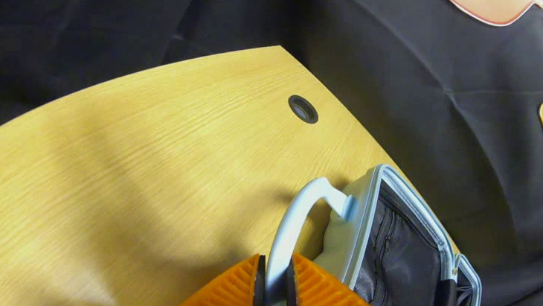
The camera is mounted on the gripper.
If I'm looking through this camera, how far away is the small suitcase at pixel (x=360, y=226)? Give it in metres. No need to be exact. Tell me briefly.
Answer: The small suitcase at pixel (x=360, y=226) appears at a camera distance of 0.14 m.
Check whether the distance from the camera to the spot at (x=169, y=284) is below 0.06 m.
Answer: No.
